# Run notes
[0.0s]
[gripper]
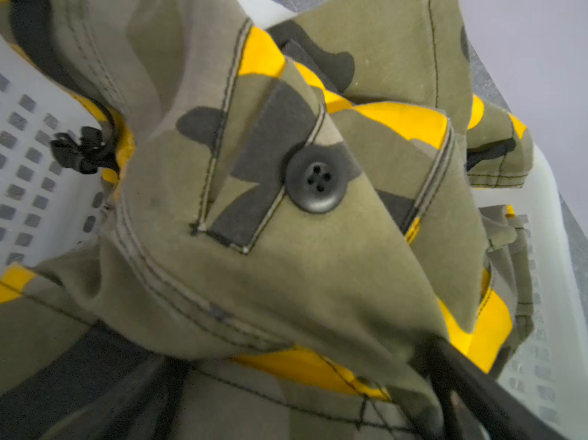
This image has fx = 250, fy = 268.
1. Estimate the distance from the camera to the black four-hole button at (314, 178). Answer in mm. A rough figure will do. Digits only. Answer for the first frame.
71
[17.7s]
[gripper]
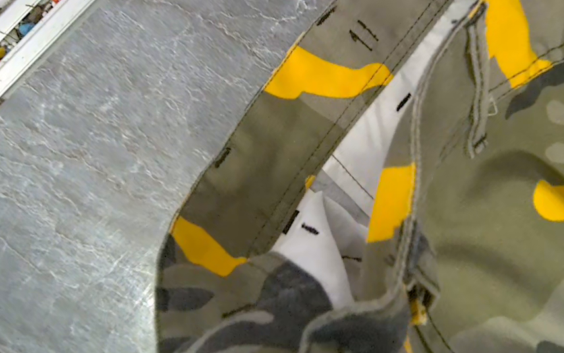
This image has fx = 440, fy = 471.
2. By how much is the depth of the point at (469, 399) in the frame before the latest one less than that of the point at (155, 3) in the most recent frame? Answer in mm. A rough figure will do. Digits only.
159
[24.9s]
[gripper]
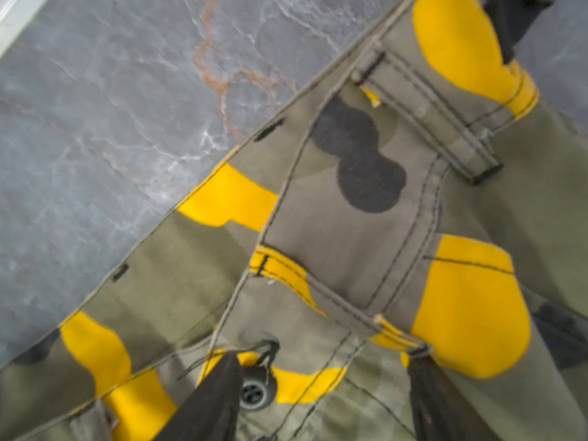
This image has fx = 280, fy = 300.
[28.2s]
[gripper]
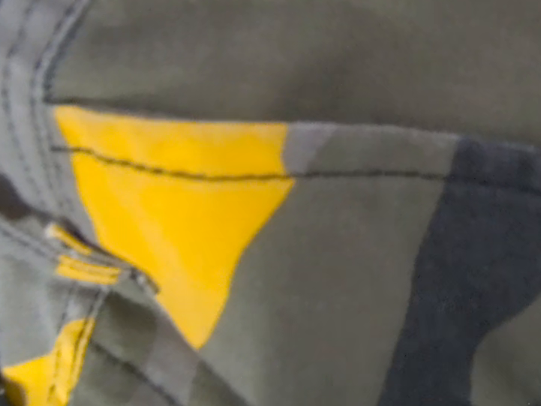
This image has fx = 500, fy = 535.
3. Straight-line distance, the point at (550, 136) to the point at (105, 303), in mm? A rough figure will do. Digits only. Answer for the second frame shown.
230
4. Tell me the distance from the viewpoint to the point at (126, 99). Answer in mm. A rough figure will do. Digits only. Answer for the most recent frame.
100
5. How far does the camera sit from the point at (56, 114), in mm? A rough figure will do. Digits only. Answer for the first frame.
157
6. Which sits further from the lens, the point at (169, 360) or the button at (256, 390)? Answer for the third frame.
point at (169, 360)
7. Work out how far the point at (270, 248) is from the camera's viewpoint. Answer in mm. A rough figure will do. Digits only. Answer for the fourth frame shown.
96
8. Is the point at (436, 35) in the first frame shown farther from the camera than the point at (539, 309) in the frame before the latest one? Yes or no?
yes
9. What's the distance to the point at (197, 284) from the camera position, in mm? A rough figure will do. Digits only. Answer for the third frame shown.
118
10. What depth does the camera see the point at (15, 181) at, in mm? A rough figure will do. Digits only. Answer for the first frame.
148
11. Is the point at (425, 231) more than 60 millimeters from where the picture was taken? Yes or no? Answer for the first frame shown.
yes
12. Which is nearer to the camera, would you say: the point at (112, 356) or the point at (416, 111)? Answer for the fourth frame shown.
point at (416, 111)
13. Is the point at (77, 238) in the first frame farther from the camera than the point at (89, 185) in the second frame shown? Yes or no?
no
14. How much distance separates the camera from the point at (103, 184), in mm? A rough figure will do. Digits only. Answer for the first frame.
174
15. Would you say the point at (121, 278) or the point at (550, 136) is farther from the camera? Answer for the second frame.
point at (121, 278)
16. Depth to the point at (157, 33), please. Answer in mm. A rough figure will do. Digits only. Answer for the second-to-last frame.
102
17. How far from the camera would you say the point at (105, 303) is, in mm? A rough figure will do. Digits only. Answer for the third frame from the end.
239
